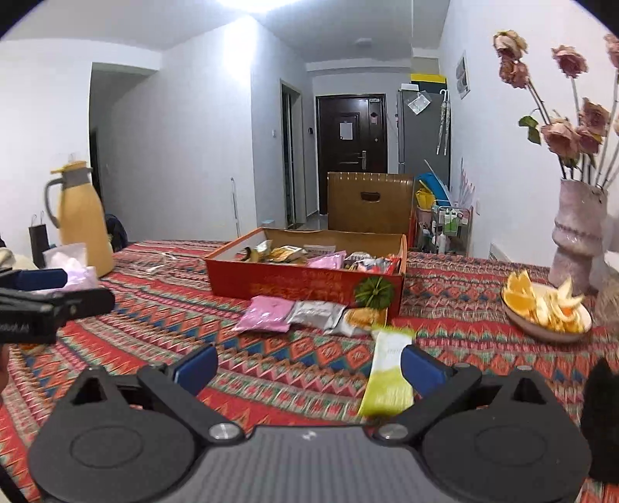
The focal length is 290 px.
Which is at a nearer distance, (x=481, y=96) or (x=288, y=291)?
(x=288, y=291)

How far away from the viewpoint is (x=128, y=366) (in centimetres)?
30.4

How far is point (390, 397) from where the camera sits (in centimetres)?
23.8

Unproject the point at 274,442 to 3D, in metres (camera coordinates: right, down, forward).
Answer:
(-0.008, 0.034, 0.052)

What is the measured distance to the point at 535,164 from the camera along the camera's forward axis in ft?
2.54

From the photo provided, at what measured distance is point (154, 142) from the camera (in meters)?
2.92

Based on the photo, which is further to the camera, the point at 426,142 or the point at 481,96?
the point at 426,142

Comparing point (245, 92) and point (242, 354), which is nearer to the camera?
point (242, 354)

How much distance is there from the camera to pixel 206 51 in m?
2.30

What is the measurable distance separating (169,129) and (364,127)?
3016 mm

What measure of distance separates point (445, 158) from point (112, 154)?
439.6 centimetres

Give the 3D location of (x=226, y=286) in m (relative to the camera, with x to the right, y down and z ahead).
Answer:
(-0.145, 0.012, 0.476)

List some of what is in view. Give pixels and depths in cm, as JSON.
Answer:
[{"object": "pink packet", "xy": [267, 313], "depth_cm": 39.3}, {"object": "yellowish packet", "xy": [360, 321], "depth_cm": 37.5}, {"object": "silver packet", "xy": [315, 313], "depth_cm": 38.0}, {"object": "green-and-white packet", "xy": [389, 372], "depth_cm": 27.1}, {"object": "tabletop", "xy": [271, 372], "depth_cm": 31.1}, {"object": "red cardboard box", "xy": [302, 284], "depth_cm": 42.7}]

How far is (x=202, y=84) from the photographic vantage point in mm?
2476

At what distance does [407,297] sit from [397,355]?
190 millimetres

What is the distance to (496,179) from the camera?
125.4 centimetres

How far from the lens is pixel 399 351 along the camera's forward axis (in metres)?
0.30

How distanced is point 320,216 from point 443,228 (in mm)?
3187
